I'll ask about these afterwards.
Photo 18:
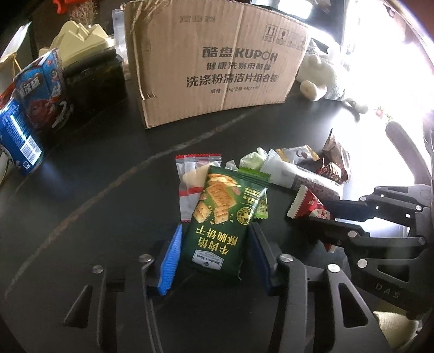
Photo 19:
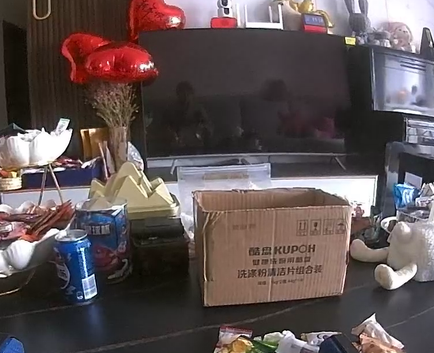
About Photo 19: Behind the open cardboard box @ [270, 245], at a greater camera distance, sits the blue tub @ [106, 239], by 7.7 centimetres.
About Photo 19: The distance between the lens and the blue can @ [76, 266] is 49.8 centimetres.
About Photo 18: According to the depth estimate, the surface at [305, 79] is 31.1 centimetres from the camera.
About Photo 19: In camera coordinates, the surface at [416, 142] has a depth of 160.2 centimetres.
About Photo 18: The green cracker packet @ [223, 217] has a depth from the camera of 11.9 centimetres.
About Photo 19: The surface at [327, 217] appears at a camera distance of 49.9 centimetres.
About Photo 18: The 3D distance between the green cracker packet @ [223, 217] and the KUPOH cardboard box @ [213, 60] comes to 15.4 centimetres.
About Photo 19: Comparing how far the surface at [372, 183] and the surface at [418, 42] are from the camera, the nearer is the surface at [372, 183].
